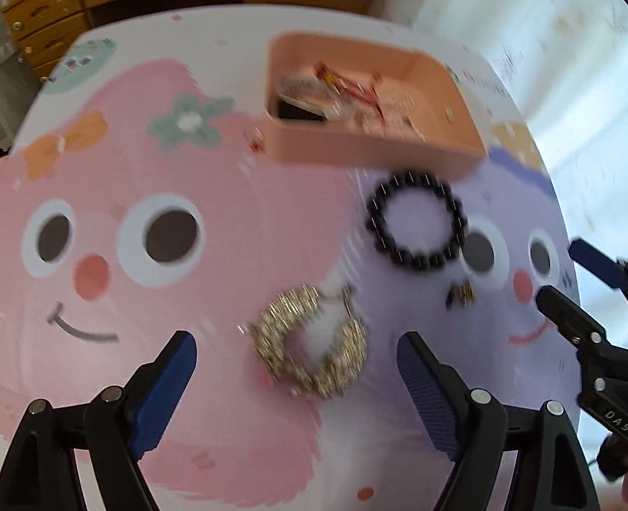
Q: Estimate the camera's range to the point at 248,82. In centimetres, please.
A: Around 23.4 centimetres.
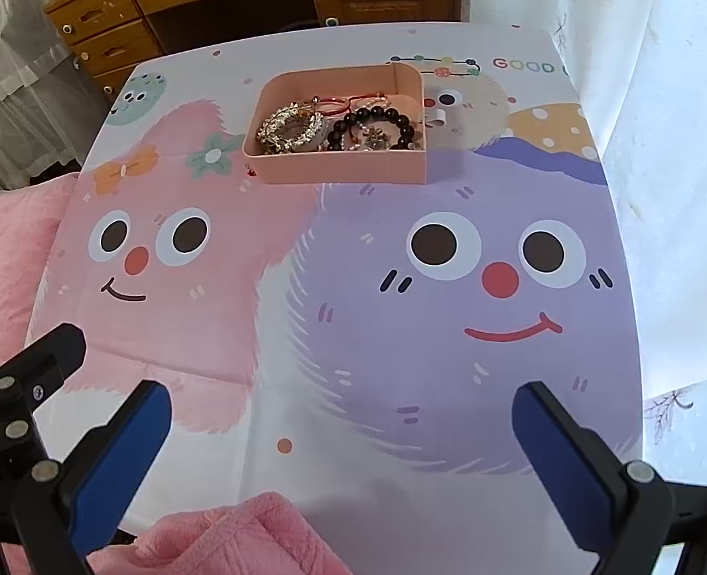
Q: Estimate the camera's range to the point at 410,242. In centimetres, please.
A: Around 35.7 centimetres.
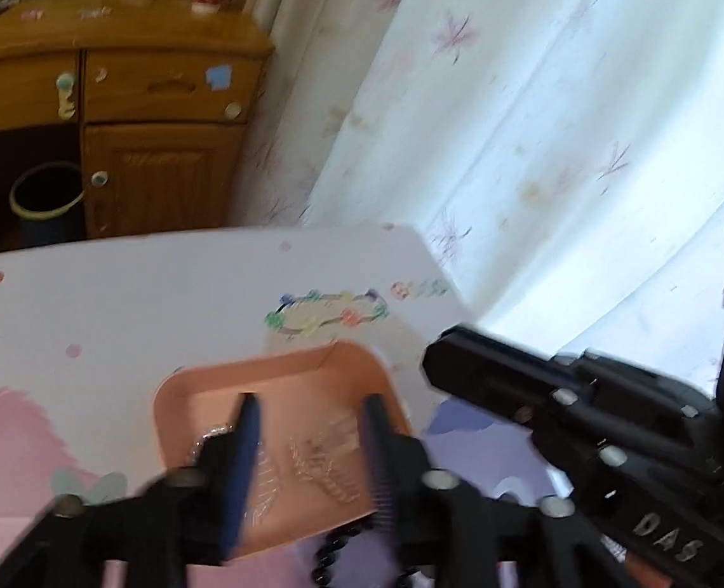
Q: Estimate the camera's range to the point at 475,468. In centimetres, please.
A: Around 33.8 centimetres.
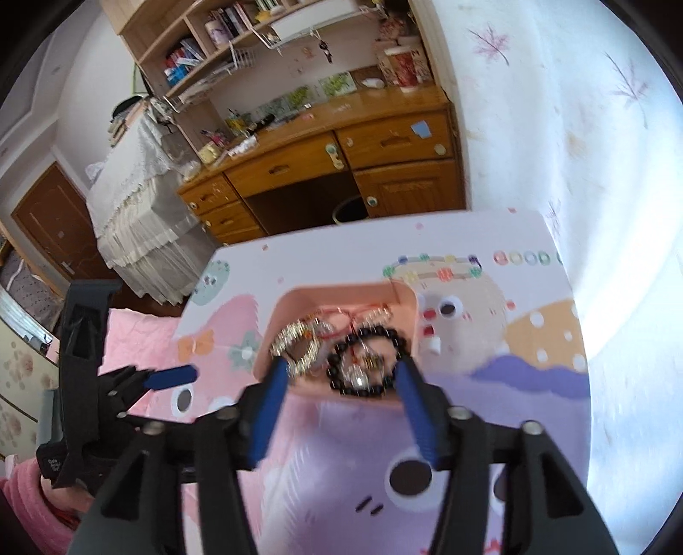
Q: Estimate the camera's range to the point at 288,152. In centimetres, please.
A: Around 76.0 centimetres.
